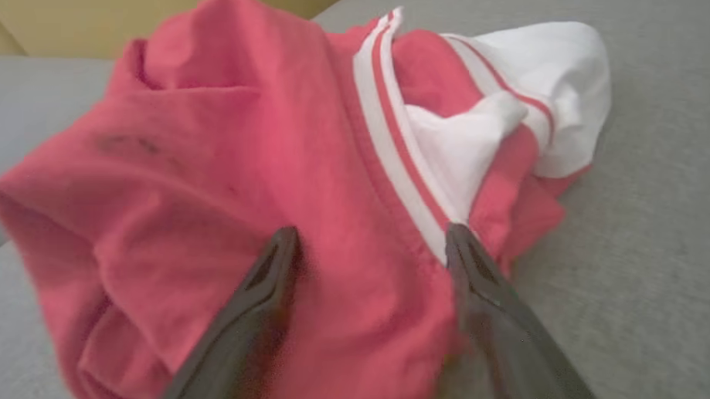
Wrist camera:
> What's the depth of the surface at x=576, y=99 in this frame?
approx. 12.3 centimetres
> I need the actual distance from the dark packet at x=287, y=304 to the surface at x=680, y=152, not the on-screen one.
not in the image
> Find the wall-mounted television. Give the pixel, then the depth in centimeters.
no wall-mounted television visible
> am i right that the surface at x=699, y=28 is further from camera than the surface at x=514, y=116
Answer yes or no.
yes
